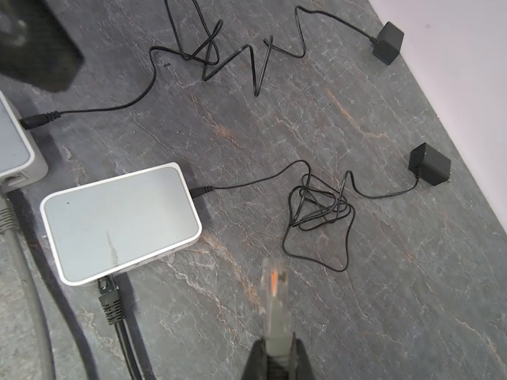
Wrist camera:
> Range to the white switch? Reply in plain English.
Around 19.8 centimeters.
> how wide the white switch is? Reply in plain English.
That'd be about 7.2 centimeters.
